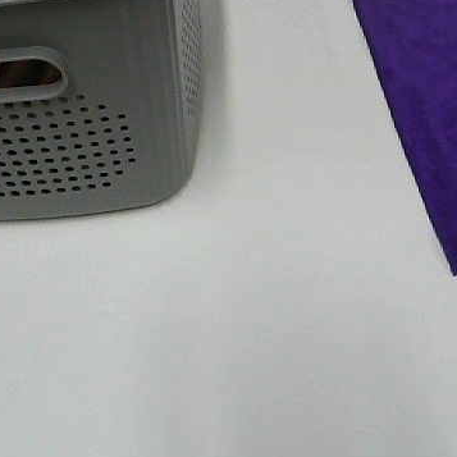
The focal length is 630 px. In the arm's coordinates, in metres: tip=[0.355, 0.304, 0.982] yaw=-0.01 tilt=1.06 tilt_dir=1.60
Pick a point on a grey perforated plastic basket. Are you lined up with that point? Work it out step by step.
Grey perforated plastic basket: pixel (99, 140)
Spot straight below the gripper: below the picture
Gap right in the picture: about -0.091 m
Gap up in the picture: about 0.226 m
Picture right, in the arm's axes = (cos(yaw), sin(yaw)) = (cos(-0.01), sin(-0.01)) = (1.000, -0.010)
Picture up, in the arm's axes = (-sin(yaw), cos(yaw)) = (0.010, 1.000)
Move = gap right * picture right + gap up * picture up = -0.091 * (1.000, -0.010) + 0.226 * (0.010, 1.000) = (-0.089, 0.227) m
New position = tip + move = (0.355, 0.304) + (-0.089, 0.227) = (0.266, 0.531) m
Distance to move = sqrt((-0.089)^2 + 0.227^2) = 0.244 m
Lined up (within 0.02 m)? 0.244 >= 0.02, so no
